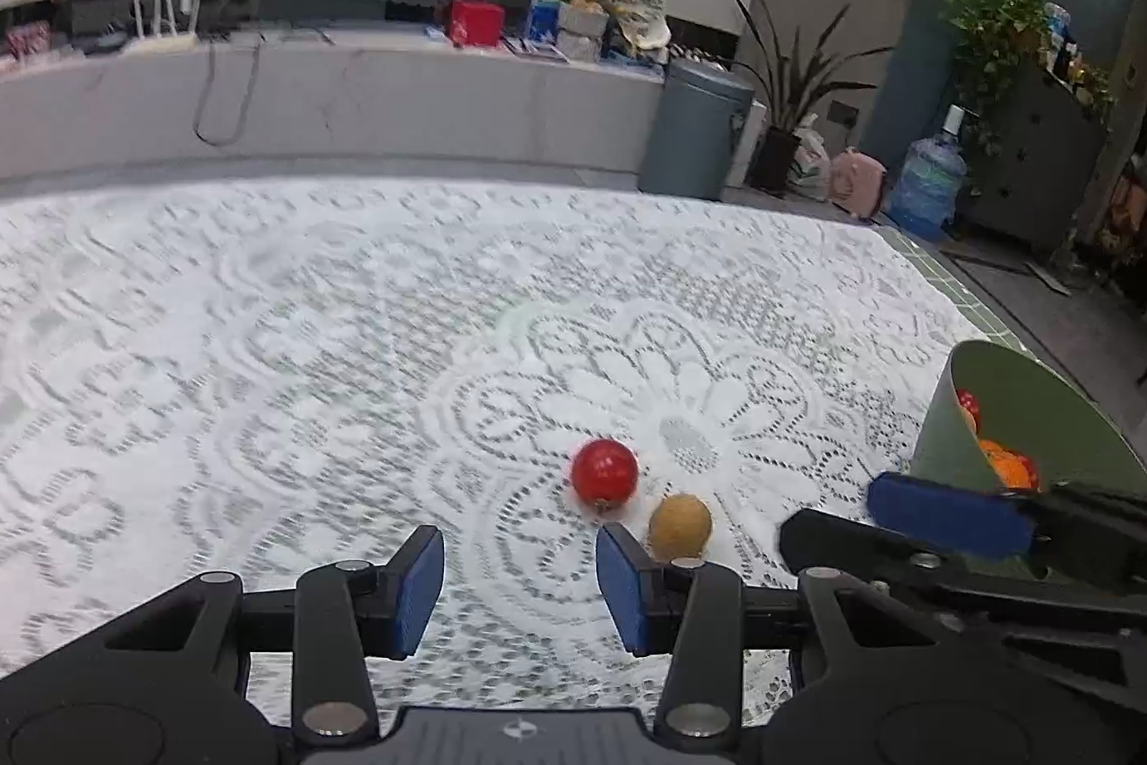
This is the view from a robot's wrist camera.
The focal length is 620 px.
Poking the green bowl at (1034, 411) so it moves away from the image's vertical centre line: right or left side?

Left.

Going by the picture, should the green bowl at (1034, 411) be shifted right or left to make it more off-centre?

Right.

